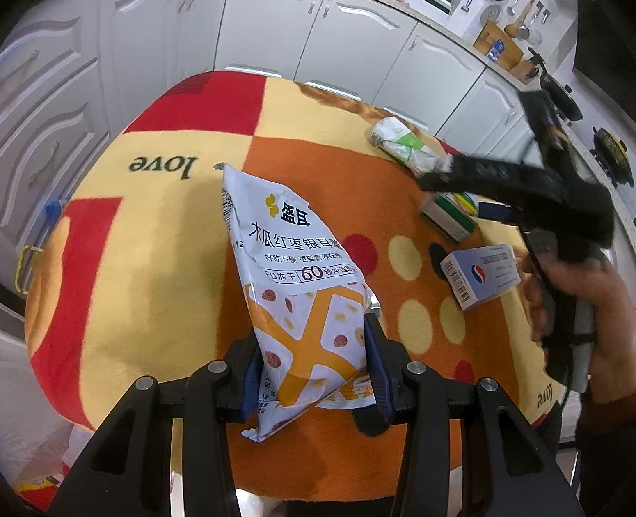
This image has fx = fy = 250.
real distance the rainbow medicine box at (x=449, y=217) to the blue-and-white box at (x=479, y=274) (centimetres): 6
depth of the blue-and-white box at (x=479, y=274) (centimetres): 18
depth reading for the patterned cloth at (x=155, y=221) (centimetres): 13
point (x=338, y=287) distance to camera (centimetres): 11
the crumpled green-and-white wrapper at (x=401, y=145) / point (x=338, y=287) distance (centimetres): 19
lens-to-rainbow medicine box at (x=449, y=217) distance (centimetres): 20
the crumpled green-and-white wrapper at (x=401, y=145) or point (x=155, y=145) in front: point (x=155, y=145)
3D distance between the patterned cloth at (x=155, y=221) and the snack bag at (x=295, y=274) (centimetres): 10
